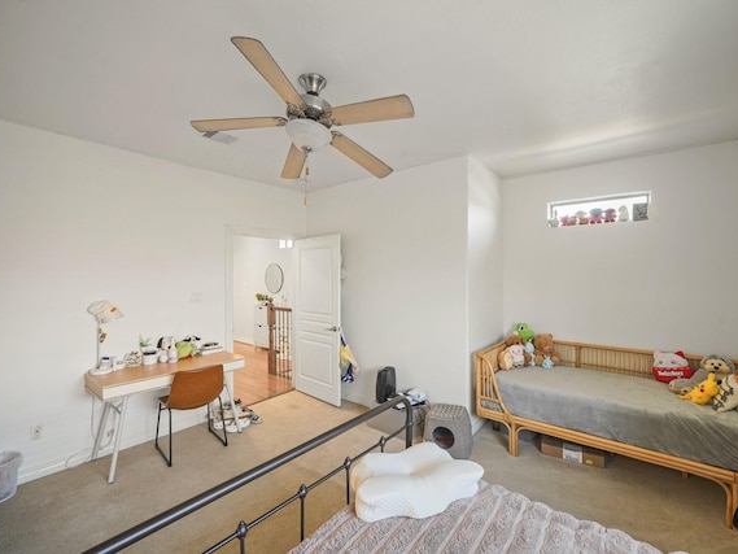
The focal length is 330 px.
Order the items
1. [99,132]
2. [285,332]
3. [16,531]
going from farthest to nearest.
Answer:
[285,332], [99,132], [16,531]

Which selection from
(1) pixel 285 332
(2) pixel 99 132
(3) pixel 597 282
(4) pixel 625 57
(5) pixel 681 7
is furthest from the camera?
(1) pixel 285 332

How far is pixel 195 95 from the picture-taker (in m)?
2.08

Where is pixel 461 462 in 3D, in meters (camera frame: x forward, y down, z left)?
(1.53, 0.87, -0.44)

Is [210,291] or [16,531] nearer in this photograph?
[16,531]

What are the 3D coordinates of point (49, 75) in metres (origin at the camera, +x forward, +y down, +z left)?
(1.92, -1.14, 1.81)

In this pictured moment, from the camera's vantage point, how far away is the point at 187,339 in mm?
3339

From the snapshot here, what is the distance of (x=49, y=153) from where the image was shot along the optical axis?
8.67ft

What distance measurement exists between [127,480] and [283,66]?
121 inches

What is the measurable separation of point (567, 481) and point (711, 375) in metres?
1.36

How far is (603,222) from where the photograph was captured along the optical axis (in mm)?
3234

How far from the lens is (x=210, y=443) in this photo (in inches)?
120

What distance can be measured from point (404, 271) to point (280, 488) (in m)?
2.18

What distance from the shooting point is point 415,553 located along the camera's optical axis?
114 centimetres

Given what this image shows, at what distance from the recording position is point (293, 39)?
5.20 feet

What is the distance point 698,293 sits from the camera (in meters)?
2.81

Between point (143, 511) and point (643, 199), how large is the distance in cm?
477

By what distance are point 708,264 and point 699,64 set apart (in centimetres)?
190

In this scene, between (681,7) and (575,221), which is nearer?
(681,7)

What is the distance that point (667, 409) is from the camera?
2234mm

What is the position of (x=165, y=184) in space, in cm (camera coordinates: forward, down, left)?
(325, -89, 197)

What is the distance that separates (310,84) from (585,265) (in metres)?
3.10

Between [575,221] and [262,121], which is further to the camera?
[575,221]
